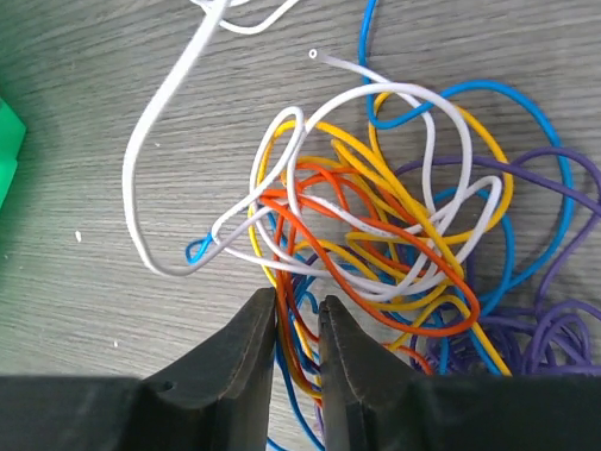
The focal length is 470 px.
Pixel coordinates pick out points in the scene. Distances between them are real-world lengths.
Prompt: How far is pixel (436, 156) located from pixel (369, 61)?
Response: 34 mm

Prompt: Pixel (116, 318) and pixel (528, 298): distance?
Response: Approximately 198 mm.

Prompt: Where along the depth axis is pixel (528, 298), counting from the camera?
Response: I'd estimate 133 mm.

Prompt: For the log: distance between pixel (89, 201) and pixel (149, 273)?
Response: Around 45 mm.

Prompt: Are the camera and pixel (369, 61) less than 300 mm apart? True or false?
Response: true

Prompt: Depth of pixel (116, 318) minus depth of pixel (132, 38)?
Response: by 64 mm

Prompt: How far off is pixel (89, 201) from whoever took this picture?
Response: 222 mm from the camera.

